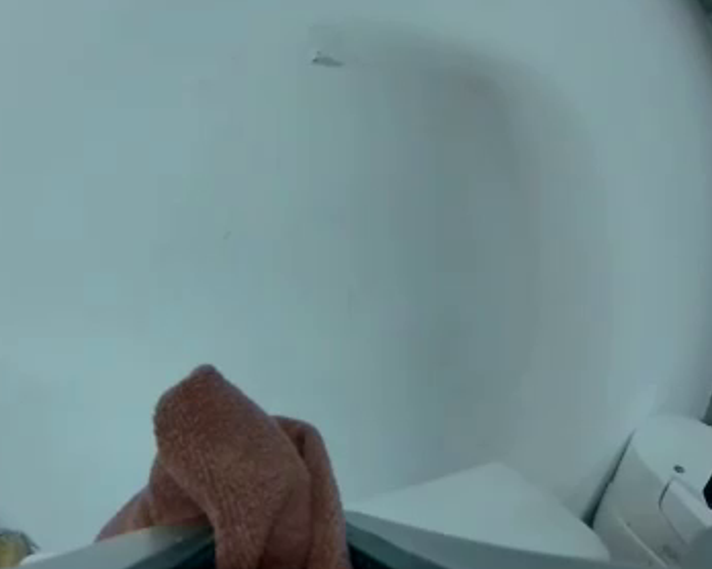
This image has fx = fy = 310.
Is it the case that the point at (387, 181) lies farther from the camera than the red-brown cloth at (242, 459)? Write 1 for yes and 0 for no.
Answer:
1
Compute the depth of the point at (342, 185) in camera coordinates. [cm]
Answer:
26.1 cm.
What depth would a depth sensor at the camera report for the point at (467, 119)? [cm]
Answer:
31.2 cm.
How far is the point at (447, 174) from where the picture was taken? [cm]
Answer:
30.2 cm.
